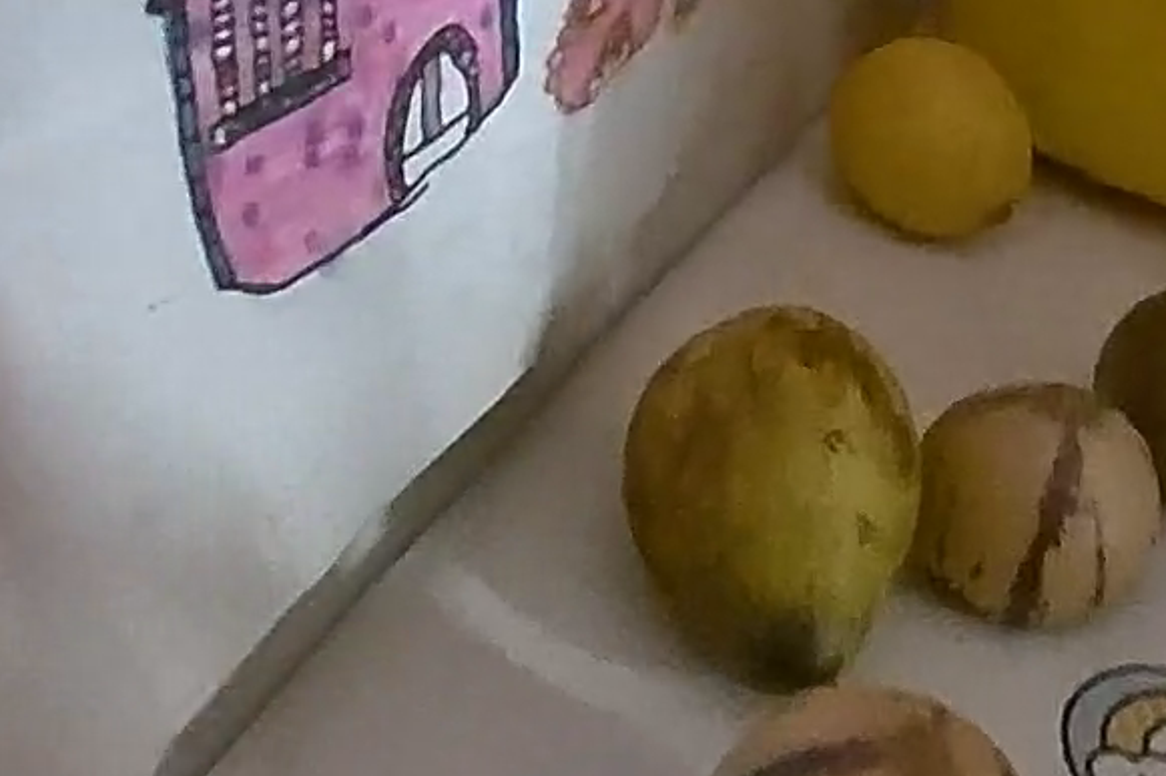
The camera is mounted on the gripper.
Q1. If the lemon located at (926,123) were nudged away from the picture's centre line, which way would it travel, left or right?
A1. Right

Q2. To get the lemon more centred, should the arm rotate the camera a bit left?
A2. No

